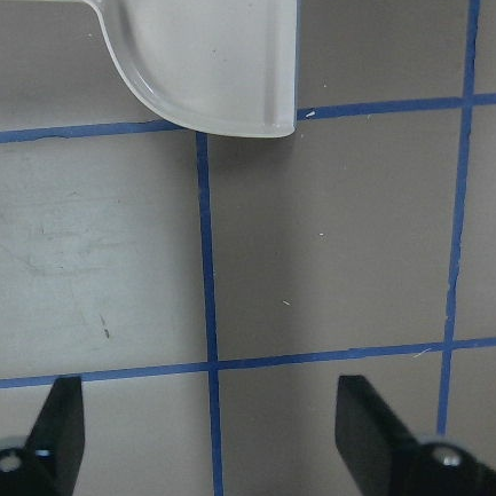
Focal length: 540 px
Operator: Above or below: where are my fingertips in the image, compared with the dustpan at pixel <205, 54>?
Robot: below
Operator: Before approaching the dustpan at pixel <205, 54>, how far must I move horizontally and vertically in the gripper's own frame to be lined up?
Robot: right by 0.8 centimeters; up by 14.8 centimeters
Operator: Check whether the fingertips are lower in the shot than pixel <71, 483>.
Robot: no
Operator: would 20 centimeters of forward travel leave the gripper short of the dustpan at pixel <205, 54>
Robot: yes
